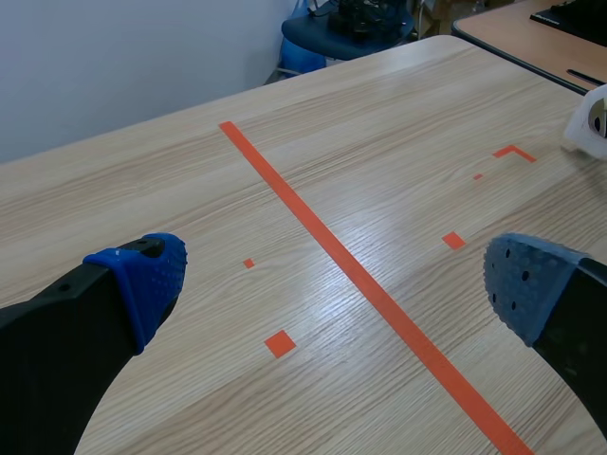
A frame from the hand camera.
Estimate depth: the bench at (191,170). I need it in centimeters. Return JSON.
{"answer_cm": 45.4}

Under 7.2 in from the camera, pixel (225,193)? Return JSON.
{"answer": false}

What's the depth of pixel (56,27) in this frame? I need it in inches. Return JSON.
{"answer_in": 34.5}

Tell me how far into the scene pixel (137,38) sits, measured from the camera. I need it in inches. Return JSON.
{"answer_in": 41.8}

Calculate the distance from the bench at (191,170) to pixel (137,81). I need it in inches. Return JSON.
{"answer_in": 33.5}

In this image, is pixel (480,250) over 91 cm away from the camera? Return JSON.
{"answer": false}

